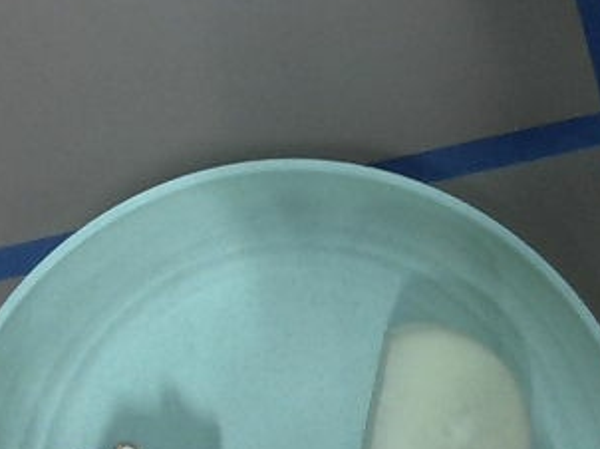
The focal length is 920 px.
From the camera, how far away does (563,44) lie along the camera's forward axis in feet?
0.91

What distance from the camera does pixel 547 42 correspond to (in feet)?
0.92

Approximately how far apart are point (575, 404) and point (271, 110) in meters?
0.12

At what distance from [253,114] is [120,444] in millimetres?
104

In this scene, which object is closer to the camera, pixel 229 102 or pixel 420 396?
pixel 420 396

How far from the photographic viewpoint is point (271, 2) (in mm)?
287

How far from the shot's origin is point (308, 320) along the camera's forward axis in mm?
276

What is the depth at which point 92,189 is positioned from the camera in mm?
288

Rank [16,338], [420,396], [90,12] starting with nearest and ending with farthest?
[420,396]
[16,338]
[90,12]

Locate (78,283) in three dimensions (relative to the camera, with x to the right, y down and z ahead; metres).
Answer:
(-0.063, 0.017, 0.269)

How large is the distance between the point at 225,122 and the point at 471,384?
0.363 feet

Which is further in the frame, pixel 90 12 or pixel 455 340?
pixel 90 12

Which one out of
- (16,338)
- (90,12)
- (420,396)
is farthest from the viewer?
(90,12)

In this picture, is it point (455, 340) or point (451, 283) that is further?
point (451, 283)

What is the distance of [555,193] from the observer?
0.905 ft

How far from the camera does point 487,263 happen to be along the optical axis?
26.0cm

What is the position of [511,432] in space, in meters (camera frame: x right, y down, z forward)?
(0.054, 0.053, 0.237)

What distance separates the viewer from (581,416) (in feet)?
0.85

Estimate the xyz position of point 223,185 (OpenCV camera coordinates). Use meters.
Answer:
(-0.022, -0.011, 0.263)

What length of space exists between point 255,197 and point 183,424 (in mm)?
71

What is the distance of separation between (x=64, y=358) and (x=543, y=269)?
0.460 ft

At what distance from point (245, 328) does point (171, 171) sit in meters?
0.05

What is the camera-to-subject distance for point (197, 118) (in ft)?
0.94
